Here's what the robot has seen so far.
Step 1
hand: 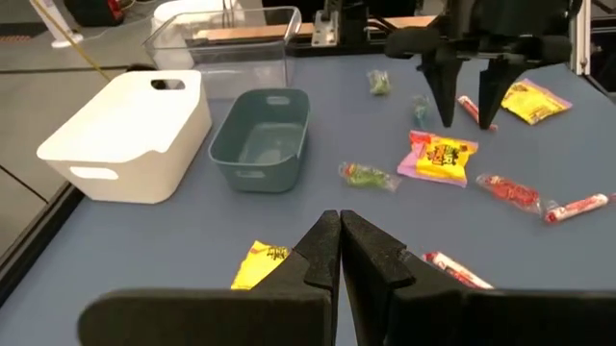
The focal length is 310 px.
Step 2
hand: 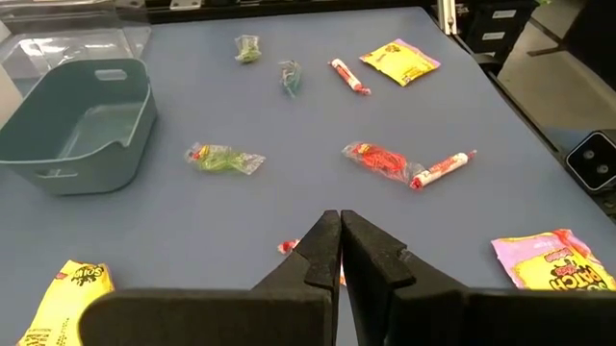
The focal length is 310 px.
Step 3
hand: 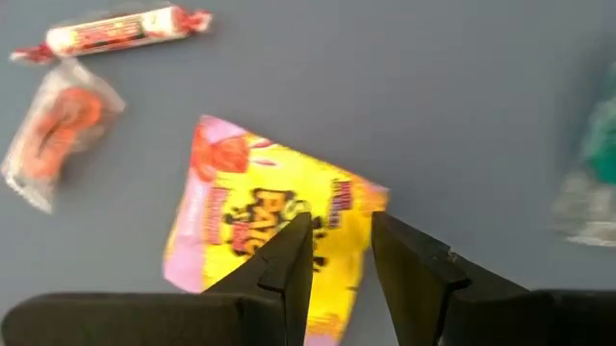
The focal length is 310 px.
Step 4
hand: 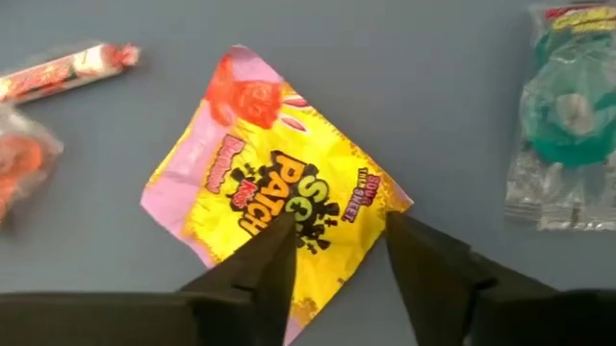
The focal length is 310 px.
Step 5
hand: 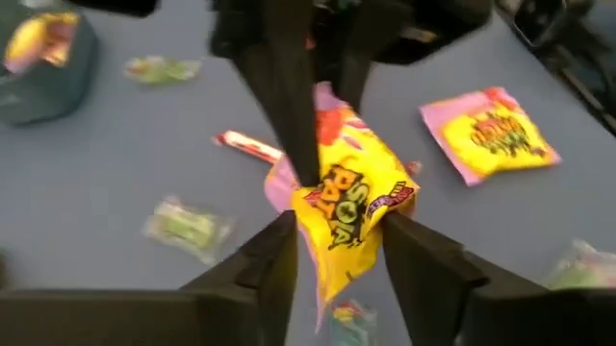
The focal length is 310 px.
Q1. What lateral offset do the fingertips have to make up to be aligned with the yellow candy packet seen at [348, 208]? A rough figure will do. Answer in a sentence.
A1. Laterally, the yellow candy packet seen at [348, 208] lies away from the gripper tips by 5mm right.

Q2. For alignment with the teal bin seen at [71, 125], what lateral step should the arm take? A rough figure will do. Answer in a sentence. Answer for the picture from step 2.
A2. The side offset from the fingertips to the teal bin seen at [71, 125] works out to 278mm left.

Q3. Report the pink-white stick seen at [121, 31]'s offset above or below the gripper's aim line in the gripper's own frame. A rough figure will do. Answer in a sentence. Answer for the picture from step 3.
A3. Viewed through the wrist-mounted camera, the pink-white stick seen at [121, 31] is displaced vertically from the gripper's boresight by 68mm up.

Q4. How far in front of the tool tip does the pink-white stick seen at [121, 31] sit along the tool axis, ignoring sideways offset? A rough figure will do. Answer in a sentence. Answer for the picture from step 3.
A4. The pink-white stick seen at [121, 31] lies ahead of the gripper tips, along the gripper axis, by 45mm.

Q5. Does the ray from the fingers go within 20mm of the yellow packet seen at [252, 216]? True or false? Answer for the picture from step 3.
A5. false

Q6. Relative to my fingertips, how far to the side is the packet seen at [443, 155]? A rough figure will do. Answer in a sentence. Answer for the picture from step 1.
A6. The side offset from the fingertips to the packet seen at [443, 155] works out to 147mm right.

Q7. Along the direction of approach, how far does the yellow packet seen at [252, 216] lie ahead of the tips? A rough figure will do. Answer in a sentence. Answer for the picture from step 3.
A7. Looking down the gripper's axis, the fingertips are behind the yellow packet seen at [252, 216] by 12mm.

